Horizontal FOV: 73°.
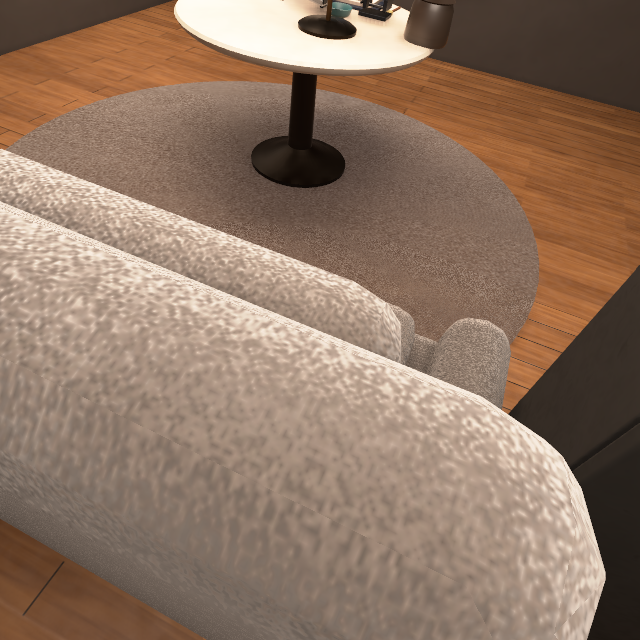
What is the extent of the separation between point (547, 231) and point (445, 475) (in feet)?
8.401

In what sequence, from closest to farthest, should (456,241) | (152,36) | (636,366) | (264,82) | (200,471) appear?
1. (200,471)
2. (636,366)
3. (456,241)
4. (264,82)
5. (152,36)

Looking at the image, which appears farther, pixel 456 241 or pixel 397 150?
pixel 397 150

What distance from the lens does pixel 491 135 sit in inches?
122.99

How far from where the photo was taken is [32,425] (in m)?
0.226

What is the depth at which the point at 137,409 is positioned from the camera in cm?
21.7

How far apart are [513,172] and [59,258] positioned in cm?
303.4

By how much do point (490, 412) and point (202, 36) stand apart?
6.442ft

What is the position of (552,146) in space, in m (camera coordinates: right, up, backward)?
(1.675, 1.250, -3.112)

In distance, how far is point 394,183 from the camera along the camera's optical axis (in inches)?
99.71

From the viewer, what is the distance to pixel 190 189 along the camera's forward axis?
89.63 inches

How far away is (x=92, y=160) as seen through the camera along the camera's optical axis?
2356 mm

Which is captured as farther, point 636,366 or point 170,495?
point 636,366

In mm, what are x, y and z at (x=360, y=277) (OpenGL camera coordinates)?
(185, 194, -1969)

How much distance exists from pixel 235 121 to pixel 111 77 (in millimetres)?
1063

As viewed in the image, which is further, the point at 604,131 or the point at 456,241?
the point at 604,131

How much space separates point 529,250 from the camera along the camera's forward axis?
2.242m

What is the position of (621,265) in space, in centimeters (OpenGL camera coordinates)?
(157.7, 28.5, -225.8)

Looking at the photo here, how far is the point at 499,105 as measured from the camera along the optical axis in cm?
351.1

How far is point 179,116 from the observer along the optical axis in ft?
9.154

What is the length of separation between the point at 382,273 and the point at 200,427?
184.4 centimetres

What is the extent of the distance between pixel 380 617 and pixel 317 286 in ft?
0.701

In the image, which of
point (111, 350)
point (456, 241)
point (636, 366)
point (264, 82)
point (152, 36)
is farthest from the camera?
point (152, 36)
